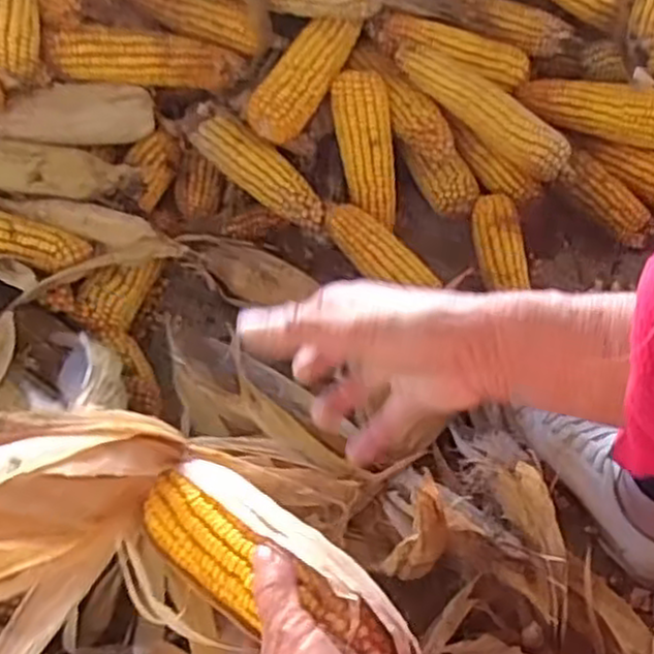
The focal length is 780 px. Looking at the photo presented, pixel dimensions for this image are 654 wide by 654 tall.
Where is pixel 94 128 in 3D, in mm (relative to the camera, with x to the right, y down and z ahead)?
(-217, -187, 813)

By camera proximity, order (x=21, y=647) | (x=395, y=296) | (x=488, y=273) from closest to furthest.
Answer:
(x=395, y=296), (x=21, y=647), (x=488, y=273)

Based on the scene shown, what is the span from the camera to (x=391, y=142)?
79.6cm

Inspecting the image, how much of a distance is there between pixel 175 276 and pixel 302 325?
495 millimetres

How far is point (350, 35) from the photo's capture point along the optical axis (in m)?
0.801

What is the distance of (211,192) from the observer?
86.1 cm

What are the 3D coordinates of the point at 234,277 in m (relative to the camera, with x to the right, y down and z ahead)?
(-0.088, -0.047, 0.801)

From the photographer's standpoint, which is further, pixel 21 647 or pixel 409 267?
pixel 409 267

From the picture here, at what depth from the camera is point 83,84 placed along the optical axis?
80.1 centimetres

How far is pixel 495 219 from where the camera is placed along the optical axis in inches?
30.57

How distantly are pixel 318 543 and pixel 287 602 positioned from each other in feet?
0.151

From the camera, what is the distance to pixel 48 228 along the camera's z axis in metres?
0.751

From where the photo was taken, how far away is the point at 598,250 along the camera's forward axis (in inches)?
31.23

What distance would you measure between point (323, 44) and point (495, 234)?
24.7 cm

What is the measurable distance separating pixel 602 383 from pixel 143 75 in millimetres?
621

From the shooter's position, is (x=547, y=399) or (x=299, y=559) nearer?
(x=547, y=399)

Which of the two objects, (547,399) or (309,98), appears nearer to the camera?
(547,399)

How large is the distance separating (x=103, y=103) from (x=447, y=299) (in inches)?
21.37

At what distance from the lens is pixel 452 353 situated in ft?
1.171

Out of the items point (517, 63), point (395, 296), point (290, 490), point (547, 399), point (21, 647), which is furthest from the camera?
point (517, 63)

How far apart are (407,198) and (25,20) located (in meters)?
0.385

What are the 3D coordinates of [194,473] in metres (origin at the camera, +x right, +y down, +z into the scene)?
(-0.076, 0.087, 0.469)

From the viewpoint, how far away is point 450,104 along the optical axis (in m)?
0.799
